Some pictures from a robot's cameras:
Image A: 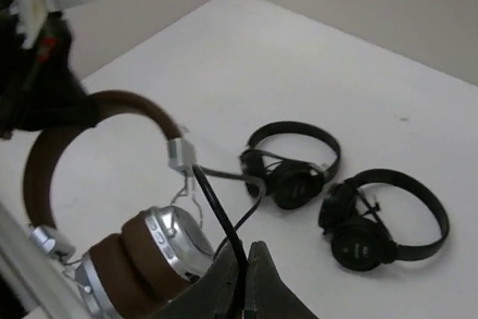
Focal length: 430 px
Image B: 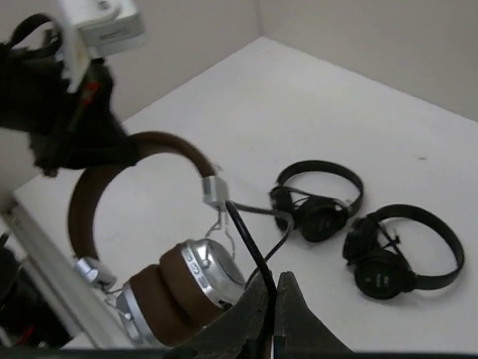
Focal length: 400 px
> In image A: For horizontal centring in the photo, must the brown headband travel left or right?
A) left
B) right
B)
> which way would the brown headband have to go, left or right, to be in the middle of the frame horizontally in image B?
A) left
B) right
B)
